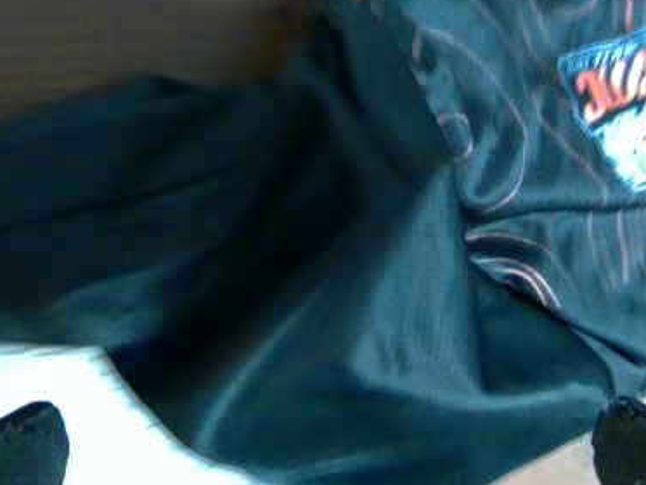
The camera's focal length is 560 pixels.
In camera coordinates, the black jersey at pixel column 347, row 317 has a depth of 0.16 m.
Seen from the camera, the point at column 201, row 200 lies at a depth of 0.15 m.
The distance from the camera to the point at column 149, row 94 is 0.15 m.
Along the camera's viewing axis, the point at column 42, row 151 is 0.14 m out.
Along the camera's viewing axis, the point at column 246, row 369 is 0.15 m out.
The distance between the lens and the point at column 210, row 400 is 0.15 m.
